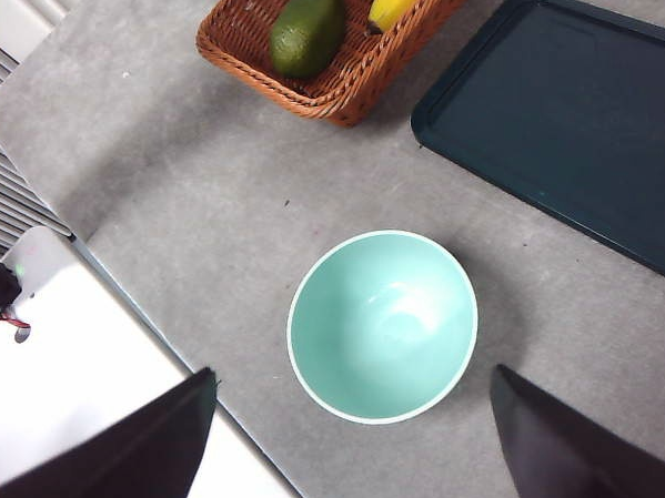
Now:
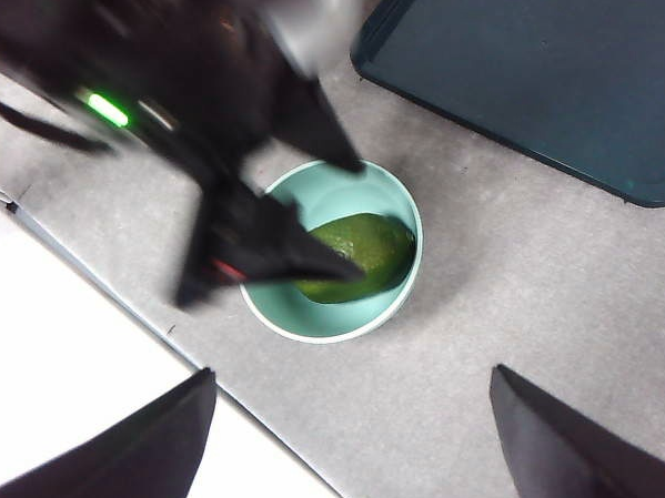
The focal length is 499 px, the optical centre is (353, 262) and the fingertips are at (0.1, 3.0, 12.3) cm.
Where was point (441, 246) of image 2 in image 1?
[495, 325]
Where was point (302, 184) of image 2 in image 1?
[355, 256]
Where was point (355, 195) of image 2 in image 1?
[407, 269]
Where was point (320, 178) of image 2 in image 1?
[372, 249]
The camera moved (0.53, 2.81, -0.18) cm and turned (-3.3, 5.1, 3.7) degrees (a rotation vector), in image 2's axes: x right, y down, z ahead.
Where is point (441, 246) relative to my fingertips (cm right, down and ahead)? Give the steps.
Match in image 1: (495, 325)
Lens distortion: small
Without the rotation = (495, 325) rotated by (3.3, -5.1, -3.7) degrees = (450, 287)
Disparity in y = 287 - 246 = 41 px
Pixels from centre = 287 - 262 = 25 px
Depth = (focal length * move down - pixels from centre * move ahead) / disparity = (499 * 2.81 - 25 * (-0.18)) / 41 = (1402.19 - (-4.5)) / 41 = 1406.69 / 41 = 34.3 cm
Right of the camera = (x - centre x) * depth / focal length = (441 - 353) * 34.3 / 499 = 6.0 cm
Down from the camera = (y - centre y) * depth / focal length = (246 - 262) * 34.3 / 499 = -1.1 cm
From the fingertips = (right, down, depth) - fingertips = (6.0, -1.1, 34.3) - (0.1, 3.0, 12.3) = (5.9, -4.1, 22.0) cm
Between the fingers? no
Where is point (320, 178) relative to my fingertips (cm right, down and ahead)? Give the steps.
Match in image 1: (372, 249)
Lens distortion: small
Without the rotation = (372, 249) rotated by (3.3, -5.1, -3.7) degrees = (326, 220)
Disparity in y = 220 - 178 = 42 px
Pixels from centre = 220 - 262 = -42 px
Depth = (focal length * move down - pixels from centre * move ahead) / disparity = (499 * 2.81 - (-42) * (-0.18)) / 42 = (1402.19 - 7.56) / 42 = 1394.63 / 42 = 33.2 cm
Right of the camera = (x - centre x) * depth / focal length = (320 - 353) * 33.2 / 499 = -2.2 cm
Down from the camera = (y - centre y) * depth / focal length = (178 - 262) * 33.2 / 499 = -5.6 cm
From the fingertips = (right, down, depth) - fingertips = (-2.2, -5.6, 33.2) - (0.1, 3.0, 12.3) = (-2.3, -8.6, 20.9) cm
Between the fingers? no
